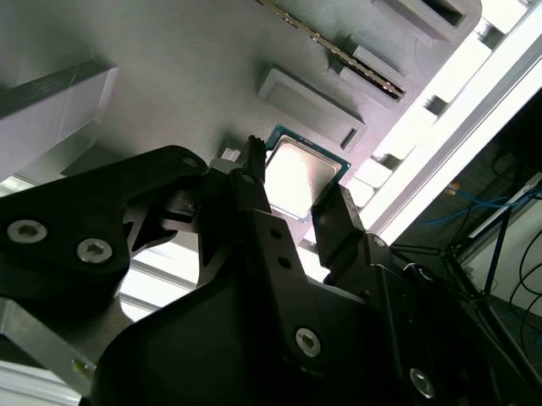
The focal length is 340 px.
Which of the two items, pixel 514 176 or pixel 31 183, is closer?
pixel 31 183

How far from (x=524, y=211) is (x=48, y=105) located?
1308 mm

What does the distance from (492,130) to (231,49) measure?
0.155 meters

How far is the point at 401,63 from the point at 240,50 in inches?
3.21

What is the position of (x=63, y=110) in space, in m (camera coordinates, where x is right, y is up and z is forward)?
(-0.087, 0.038, 0.140)

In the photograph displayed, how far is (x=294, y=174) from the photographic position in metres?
0.156

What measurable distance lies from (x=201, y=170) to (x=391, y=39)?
11.8 cm

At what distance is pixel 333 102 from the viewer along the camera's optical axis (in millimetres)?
172

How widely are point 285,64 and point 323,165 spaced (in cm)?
5.7

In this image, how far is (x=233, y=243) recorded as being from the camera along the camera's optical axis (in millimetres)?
95

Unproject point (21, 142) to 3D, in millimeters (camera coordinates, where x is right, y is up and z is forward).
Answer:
(-89, 21, 119)

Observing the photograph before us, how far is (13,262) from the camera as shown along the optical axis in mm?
60

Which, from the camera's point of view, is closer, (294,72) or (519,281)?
(294,72)

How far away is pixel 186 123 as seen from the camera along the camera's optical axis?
0.609 ft

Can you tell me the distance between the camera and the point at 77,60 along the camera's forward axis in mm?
168

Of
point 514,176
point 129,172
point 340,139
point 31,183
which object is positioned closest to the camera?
point 129,172

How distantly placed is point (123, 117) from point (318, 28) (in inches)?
4.46

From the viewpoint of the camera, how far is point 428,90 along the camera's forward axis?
0.181 metres

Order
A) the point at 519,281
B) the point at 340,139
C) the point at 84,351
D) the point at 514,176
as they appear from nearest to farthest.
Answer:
the point at 84,351, the point at 340,139, the point at 514,176, the point at 519,281

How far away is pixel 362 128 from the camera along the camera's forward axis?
175mm

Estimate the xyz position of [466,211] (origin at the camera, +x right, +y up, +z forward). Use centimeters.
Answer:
(72.9, -4.3, 123.6)

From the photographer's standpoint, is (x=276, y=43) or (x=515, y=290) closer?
(x=276, y=43)

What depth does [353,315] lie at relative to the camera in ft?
0.281
